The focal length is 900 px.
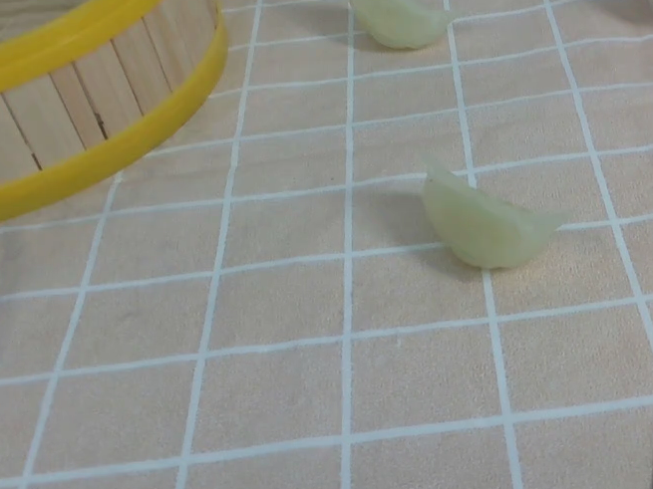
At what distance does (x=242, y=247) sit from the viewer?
0.34m

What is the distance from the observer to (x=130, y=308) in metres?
0.33

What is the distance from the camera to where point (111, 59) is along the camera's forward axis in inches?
14.56

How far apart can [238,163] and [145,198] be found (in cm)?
4.0

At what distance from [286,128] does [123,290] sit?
0.10 metres

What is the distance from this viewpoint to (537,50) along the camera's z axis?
402 mm

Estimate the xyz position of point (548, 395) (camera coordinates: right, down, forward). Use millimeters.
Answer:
(66, 45, 264)

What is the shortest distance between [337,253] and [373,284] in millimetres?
22

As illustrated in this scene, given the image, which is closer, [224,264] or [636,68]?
[224,264]

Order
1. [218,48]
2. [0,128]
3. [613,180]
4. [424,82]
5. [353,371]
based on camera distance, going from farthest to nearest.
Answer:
[218,48] > [424,82] > [0,128] > [613,180] > [353,371]

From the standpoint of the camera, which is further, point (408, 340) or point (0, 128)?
point (0, 128)

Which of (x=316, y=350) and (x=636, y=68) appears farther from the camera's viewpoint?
(x=636, y=68)

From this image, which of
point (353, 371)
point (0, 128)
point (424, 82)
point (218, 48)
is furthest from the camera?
point (218, 48)

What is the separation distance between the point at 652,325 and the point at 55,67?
23.8 cm

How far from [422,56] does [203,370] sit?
192mm

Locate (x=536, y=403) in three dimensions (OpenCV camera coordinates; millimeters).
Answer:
(62, 47, 263)

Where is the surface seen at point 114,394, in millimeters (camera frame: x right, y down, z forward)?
(-68, 49, 302)

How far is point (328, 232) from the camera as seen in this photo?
33.9cm

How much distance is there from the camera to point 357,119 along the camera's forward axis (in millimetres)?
389

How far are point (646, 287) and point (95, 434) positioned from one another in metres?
0.18

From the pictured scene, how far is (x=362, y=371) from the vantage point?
0.29m

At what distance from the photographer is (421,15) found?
0.41 meters

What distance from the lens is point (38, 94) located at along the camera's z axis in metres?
0.36
